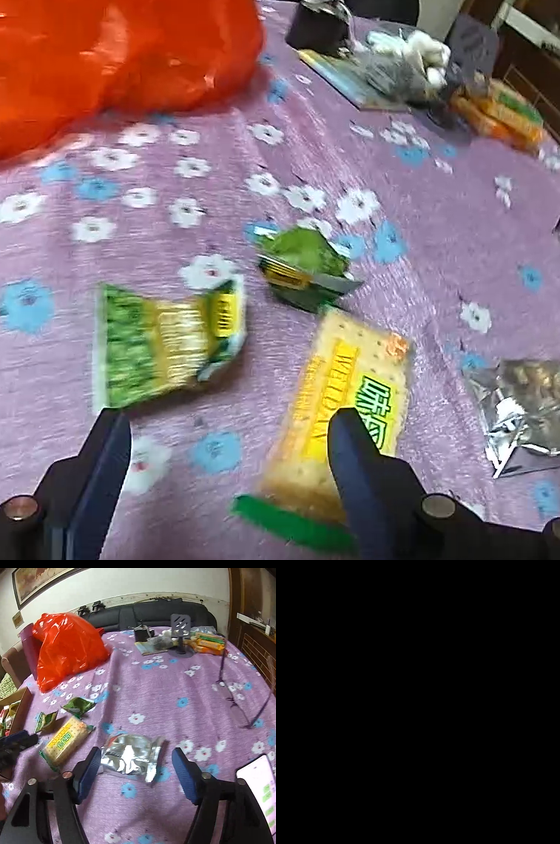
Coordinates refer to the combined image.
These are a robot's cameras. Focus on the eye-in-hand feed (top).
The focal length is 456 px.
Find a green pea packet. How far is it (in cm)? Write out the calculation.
Location: (165, 344)
Edge pixels: (93, 347), (244, 337)
Span in the image = sqrt((244 - 93)^2 + (347 - 337)^2) = 151 px
Physical span ≈ 5.7 cm
Distance from the camera = focal length * physical span / span in the image = 456 * 5.7 / 151 = 17.2 cm
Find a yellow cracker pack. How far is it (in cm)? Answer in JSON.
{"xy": [343, 393], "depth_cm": 17.2}
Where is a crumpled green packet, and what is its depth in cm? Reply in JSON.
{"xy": [303, 267], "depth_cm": 19.7}
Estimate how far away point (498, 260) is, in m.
0.293
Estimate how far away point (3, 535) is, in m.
0.066
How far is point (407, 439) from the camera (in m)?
0.187
